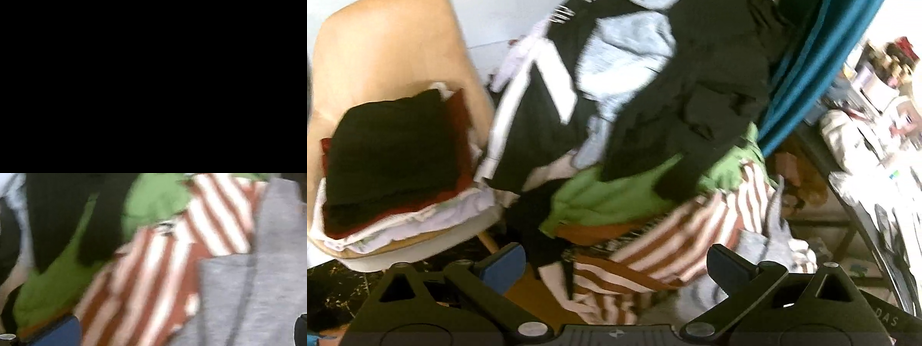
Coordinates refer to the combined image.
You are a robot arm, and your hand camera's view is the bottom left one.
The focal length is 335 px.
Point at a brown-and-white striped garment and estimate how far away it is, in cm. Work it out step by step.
Position in the image: (155, 279)
Endpoints: (125, 245), (196, 309)
Apparent size = √((196 - 125)² + (309 - 245)²) = 96 px
Actual size ≈ 11.9 cm
Depth = focal length · actual size / apparent size = 335 · 11.9 / 96 = 41.5 cm
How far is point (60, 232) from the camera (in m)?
0.460
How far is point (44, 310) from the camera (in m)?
0.448
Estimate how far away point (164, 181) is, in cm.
45.4
